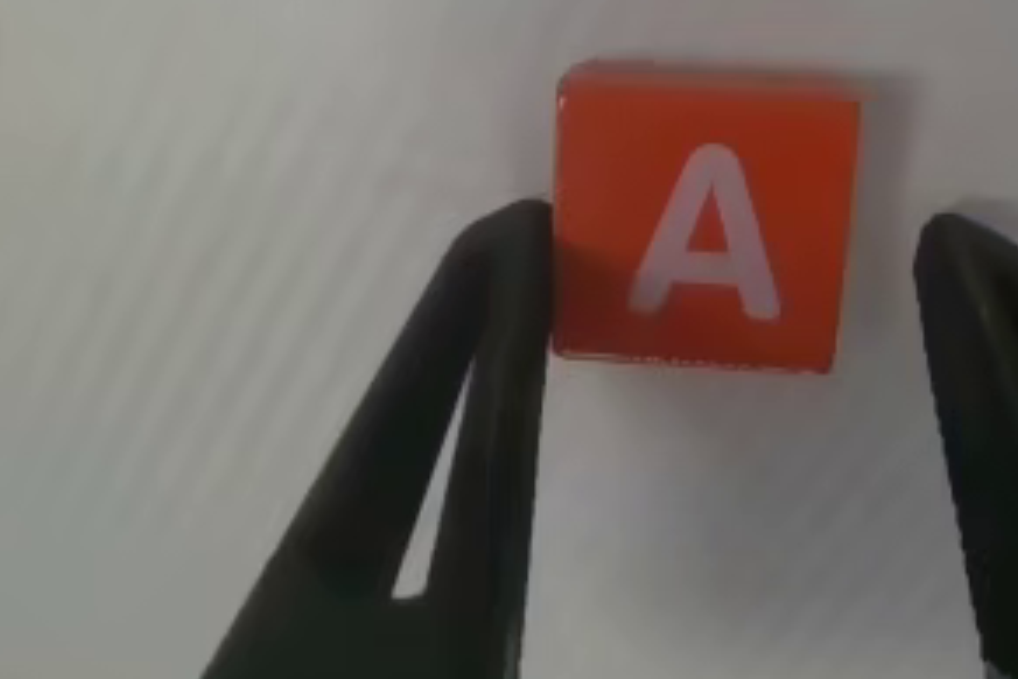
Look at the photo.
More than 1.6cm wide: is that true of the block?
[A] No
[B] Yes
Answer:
B
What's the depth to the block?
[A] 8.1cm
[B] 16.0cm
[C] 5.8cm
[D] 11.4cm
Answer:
D
